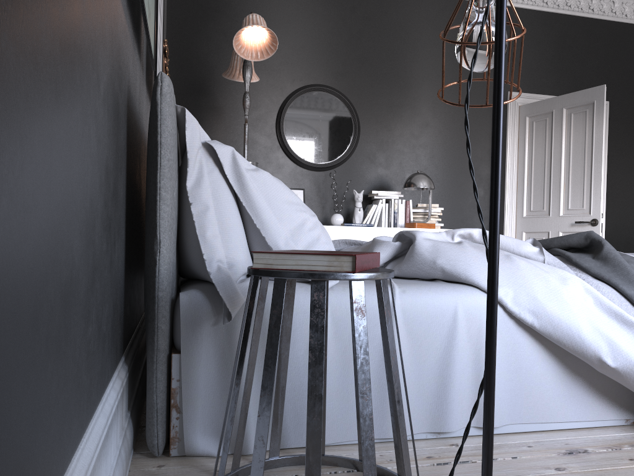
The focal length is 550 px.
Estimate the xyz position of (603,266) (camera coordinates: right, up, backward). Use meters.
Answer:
(1.23, -0.07, -2.36)

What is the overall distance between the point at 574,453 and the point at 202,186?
5.40ft

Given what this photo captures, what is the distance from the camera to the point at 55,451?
890 mm

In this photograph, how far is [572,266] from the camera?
2.43 m

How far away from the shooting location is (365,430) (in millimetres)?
1301

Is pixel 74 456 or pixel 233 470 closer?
pixel 74 456

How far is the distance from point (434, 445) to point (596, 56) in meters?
6.36

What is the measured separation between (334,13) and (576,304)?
4757 mm

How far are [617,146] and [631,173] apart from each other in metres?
0.40

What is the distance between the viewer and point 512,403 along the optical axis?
2158mm

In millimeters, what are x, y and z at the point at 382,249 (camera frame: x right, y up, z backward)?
(298, -2, -2478)

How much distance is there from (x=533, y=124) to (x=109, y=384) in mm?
5941

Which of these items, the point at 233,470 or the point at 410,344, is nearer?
the point at 233,470

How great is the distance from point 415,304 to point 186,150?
102 cm

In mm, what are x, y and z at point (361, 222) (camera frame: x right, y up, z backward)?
(466, 278, -5697)

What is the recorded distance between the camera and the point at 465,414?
2.11 meters

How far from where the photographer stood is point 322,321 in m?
1.31

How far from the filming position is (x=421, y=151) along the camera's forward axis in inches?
244

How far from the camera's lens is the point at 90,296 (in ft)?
3.94

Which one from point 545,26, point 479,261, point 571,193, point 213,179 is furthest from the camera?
point 545,26

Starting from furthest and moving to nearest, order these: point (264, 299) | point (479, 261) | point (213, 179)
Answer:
point (479, 261) > point (213, 179) > point (264, 299)

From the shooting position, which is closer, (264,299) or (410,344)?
(264,299)

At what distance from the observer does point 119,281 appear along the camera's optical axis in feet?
5.84
